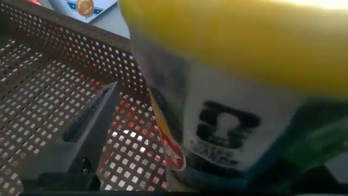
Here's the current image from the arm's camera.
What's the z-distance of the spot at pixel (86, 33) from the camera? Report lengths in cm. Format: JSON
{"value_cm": 23.5}
